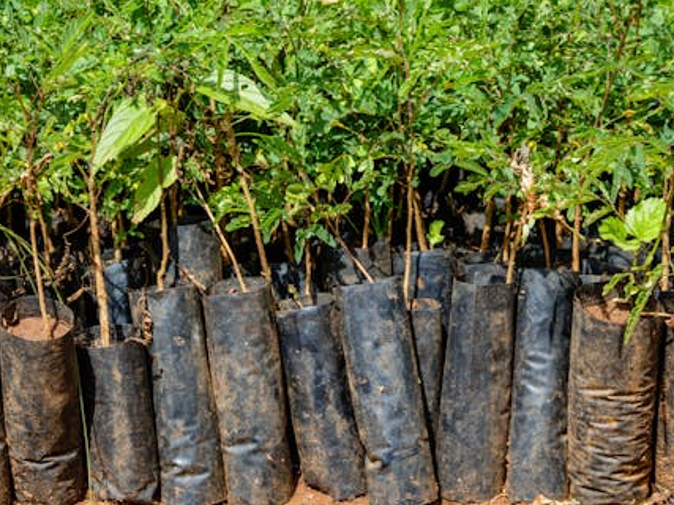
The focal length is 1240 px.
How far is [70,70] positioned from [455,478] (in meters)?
1.40

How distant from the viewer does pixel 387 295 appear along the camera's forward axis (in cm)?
307

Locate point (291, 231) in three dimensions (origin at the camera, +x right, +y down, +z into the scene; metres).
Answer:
(-0.13, -0.06, 3.46)

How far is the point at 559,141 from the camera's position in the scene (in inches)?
125

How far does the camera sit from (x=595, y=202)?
3507 mm

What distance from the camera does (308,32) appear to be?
9.88 ft

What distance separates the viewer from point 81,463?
10.4 ft

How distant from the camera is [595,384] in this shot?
9.94 ft

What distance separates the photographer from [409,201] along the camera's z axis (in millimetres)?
3163

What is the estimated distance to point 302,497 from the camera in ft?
10.6

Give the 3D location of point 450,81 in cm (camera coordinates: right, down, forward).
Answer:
(29, -43, 313)

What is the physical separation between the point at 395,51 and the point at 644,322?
0.88 m

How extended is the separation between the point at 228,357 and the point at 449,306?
59 cm

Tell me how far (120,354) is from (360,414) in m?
0.62

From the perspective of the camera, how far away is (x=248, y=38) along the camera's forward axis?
327 cm

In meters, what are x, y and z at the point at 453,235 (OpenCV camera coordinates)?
(0.33, -0.05, 3.53)

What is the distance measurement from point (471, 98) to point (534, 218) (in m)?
0.35

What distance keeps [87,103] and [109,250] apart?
21.6 inches
